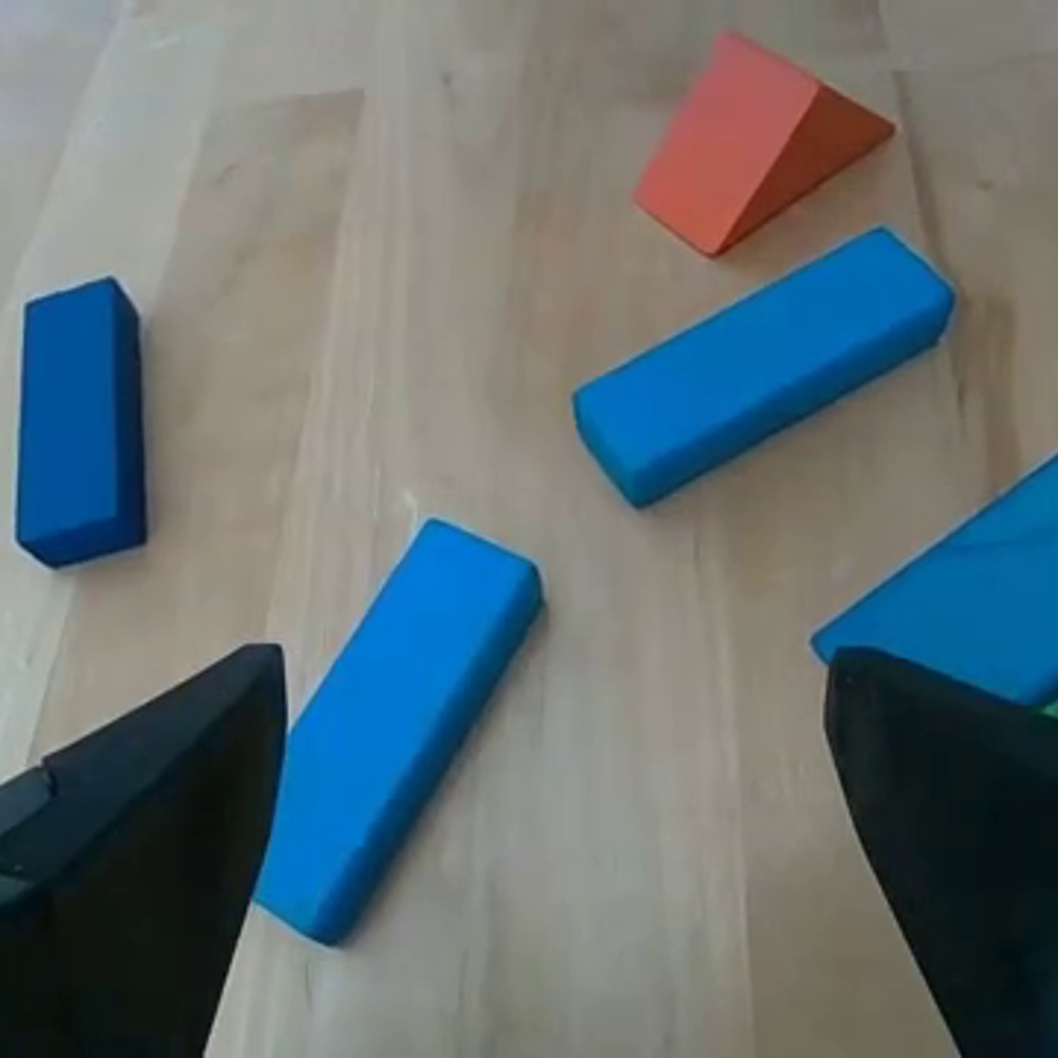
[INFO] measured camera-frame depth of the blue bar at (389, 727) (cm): 16.8
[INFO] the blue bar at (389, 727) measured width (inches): 1.1
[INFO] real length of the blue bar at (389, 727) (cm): 7.5
